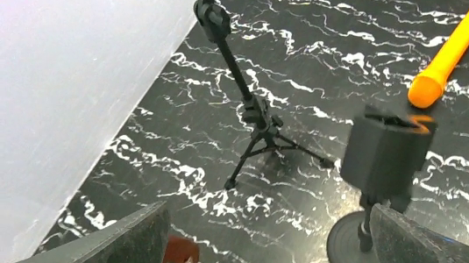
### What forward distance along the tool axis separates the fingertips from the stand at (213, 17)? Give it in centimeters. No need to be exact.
approx. 22 cm

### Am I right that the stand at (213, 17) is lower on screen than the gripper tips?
no

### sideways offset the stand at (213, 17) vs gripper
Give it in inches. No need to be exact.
2 in left

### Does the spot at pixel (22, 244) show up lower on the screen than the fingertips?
yes

